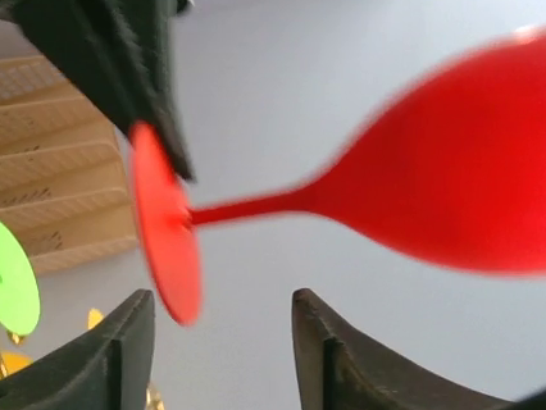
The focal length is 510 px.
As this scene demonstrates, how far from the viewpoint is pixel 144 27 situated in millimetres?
174

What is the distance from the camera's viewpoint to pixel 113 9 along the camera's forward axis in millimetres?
169

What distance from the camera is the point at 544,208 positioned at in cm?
15.4

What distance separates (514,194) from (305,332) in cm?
7.7

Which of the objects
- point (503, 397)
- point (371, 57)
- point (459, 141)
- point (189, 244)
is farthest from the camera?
point (371, 57)

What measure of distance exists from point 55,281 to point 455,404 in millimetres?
856

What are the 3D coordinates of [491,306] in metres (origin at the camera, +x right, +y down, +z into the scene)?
(0.354, 0.167, 0.839)

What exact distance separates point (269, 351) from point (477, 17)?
2.256ft

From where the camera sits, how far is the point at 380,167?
166mm

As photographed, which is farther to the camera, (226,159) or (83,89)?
(226,159)

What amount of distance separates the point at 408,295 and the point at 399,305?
23 mm

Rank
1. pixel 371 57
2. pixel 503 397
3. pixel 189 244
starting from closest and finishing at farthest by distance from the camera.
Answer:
1. pixel 189 244
2. pixel 503 397
3. pixel 371 57

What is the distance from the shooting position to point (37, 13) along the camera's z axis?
16.7 centimetres

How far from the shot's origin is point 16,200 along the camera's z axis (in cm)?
83.8

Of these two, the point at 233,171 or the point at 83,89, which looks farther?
the point at 233,171

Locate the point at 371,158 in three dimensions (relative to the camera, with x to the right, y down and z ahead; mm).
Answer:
(31, -15, 169)

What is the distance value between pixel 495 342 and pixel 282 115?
0.515 meters

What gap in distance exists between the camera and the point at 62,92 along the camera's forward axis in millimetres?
871

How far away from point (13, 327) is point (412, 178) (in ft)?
0.764

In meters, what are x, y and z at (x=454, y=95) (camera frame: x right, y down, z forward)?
(0.054, -0.033, 0.160)

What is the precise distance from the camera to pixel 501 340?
2.718 ft

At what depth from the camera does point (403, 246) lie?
17.0 centimetres

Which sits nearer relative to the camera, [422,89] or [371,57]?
[422,89]
